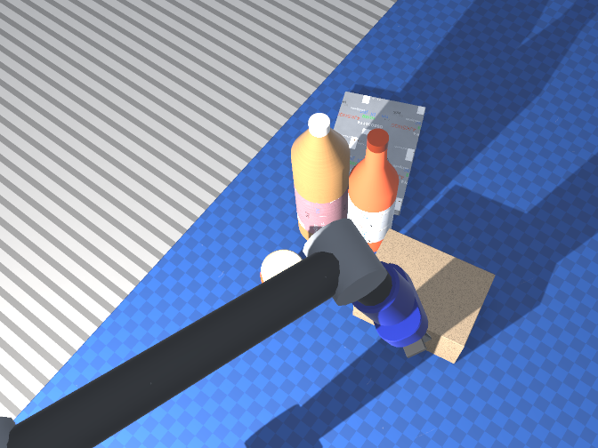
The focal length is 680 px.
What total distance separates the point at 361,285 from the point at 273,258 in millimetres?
436

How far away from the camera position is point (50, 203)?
6.483 ft

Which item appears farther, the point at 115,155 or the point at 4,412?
the point at 115,155

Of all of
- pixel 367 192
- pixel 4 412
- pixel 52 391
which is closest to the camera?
pixel 367 192

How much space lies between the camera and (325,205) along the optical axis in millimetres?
1057

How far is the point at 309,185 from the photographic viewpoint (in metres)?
1.01

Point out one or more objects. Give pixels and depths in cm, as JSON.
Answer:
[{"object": "bottle", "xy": [320, 175], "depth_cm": 97.8}]

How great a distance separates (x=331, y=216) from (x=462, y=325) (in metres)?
0.27

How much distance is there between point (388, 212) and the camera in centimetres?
106.2

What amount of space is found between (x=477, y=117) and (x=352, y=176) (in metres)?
0.40

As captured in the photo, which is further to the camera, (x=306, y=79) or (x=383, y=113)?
(x=306, y=79)

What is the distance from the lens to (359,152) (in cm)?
124.9

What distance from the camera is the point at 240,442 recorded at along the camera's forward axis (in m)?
1.04

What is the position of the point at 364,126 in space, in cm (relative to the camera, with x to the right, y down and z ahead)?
(12.4, -18.4, 127.4)

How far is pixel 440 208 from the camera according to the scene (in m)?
1.21

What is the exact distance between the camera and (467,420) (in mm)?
1042

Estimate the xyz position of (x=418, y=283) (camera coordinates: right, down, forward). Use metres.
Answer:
(0.186, 0.092, 1.046)

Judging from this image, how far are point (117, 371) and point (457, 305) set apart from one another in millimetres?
637
